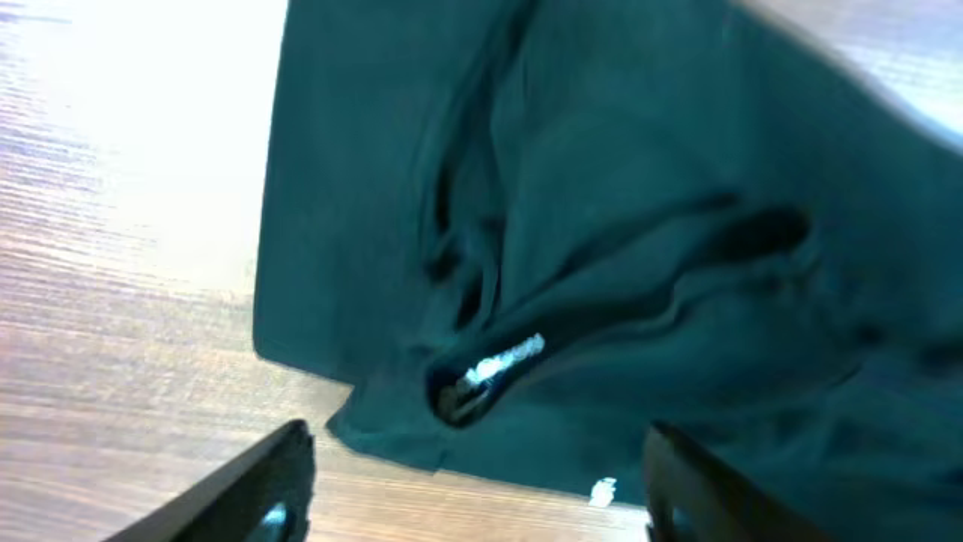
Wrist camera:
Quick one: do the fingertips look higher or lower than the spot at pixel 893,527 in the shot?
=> In the shot, the fingertips appear higher than the spot at pixel 893,527.
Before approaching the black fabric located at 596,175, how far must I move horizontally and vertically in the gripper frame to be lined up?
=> You'd move 0.045 m right and 0.023 m up.
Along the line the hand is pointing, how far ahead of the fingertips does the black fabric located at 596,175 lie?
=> It's 0.116 m.
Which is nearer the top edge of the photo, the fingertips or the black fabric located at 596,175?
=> The black fabric located at 596,175 is nearer the top of the photo than the fingertips.
